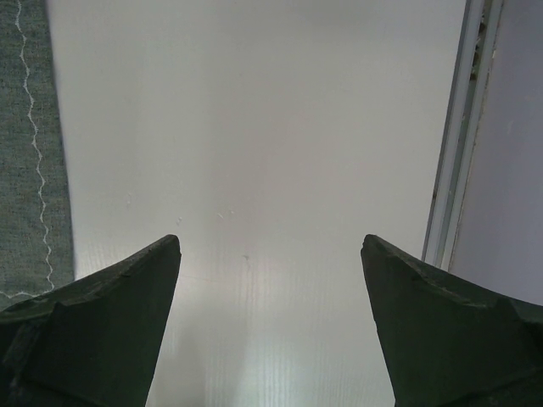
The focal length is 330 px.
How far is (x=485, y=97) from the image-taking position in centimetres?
34.1

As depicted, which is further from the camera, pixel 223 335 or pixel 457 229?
pixel 457 229

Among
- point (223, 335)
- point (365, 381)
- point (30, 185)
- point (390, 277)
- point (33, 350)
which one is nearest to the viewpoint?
point (33, 350)

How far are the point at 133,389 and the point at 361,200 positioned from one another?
255mm

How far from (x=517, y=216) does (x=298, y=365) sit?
0.262 meters

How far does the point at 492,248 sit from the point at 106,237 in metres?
0.374

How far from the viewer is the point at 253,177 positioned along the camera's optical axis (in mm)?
299

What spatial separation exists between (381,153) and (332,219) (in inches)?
2.97

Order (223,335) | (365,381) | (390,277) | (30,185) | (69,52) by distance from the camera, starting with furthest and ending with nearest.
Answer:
(365,381) → (223,335) → (30,185) → (69,52) → (390,277)

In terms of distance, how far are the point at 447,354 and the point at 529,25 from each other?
34.5 centimetres

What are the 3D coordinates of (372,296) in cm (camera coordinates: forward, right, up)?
(13.3, 4.0, -3.8)

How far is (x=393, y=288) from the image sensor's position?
0.112 metres

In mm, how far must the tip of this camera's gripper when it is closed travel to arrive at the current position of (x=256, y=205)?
158

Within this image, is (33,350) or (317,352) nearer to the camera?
(33,350)

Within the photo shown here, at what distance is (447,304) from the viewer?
0.255 feet

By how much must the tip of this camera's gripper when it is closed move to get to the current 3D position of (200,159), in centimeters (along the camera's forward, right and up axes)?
(14.2, -6.3, 5.5)

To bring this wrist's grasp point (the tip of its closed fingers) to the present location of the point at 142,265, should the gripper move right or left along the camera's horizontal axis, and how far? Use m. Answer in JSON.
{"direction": "left", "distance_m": 0.040}

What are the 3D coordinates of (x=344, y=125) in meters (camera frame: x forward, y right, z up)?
(0.294, 0.062, 0.070)

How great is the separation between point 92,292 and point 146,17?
250 mm

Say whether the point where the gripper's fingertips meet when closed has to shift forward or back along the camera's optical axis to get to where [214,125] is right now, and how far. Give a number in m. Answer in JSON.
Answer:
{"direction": "forward", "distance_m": 0.135}

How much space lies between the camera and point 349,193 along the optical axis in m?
0.311

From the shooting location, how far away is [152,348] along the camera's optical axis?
0.373 feet

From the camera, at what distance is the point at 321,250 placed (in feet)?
1.063

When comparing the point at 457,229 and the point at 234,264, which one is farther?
the point at 457,229

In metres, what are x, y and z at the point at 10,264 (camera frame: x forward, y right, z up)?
(0.303, -0.243, -0.056)

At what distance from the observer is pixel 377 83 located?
0.943 ft

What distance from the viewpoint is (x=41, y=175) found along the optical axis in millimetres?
284
